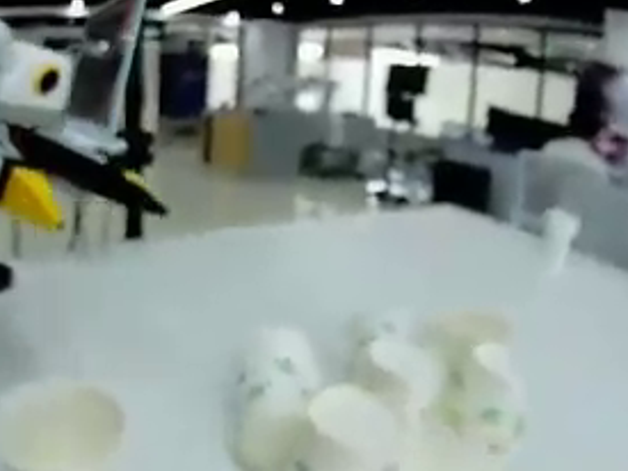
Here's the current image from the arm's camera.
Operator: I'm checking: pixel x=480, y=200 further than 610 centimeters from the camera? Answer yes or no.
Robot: No
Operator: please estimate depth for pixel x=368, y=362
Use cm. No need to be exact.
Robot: Depth: 30 centimeters.
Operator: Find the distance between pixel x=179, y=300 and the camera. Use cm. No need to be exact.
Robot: 53 centimeters or so.
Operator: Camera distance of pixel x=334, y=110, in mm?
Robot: 5236 millimeters, roughly.
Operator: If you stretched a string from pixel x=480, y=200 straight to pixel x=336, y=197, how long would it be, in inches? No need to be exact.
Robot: approx 56 inches
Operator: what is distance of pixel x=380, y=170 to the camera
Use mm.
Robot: 5266 millimeters from the camera.
